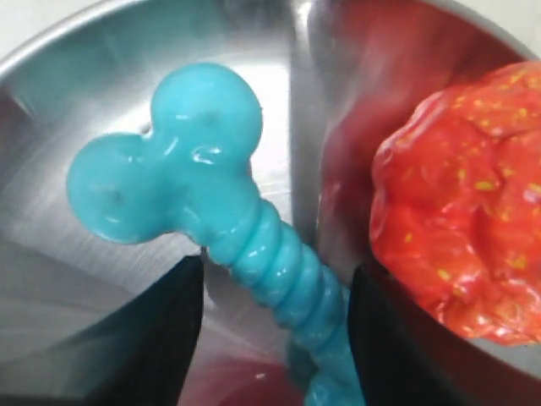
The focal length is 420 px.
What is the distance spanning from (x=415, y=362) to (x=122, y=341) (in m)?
0.051

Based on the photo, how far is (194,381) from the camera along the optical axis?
0.461ft

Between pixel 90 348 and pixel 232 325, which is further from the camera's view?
pixel 232 325

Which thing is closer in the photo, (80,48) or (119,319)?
(119,319)

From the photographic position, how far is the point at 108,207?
0.325 ft

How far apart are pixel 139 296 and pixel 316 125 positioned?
0.074 meters

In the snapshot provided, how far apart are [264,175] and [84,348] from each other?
0.076m

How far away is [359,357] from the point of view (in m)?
0.108

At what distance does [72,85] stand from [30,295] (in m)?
0.064

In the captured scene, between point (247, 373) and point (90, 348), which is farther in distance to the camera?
point (247, 373)

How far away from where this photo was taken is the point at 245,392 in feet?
0.474

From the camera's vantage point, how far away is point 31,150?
0.394 ft

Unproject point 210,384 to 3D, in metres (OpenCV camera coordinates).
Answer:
(-0.020, 0.067, 0.142)

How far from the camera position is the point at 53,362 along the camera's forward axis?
6.2cm

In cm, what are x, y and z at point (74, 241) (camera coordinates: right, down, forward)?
(-5.8, 1.7, 12.6)

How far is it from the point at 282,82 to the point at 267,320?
79 millimetres

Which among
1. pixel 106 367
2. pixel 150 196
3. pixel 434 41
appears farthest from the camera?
pixel 434 41

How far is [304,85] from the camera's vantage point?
0.130 metres

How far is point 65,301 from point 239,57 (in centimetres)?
9.1

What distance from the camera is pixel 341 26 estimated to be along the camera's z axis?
130 millimetres

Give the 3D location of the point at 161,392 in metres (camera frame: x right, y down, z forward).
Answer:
(-0.021, 0.040, 0.082)

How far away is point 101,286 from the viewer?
0.129m

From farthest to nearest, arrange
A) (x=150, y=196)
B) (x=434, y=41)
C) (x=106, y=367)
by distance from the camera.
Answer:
(x=434, y=41)
(x=150, y=196)
(x=106, y=367)
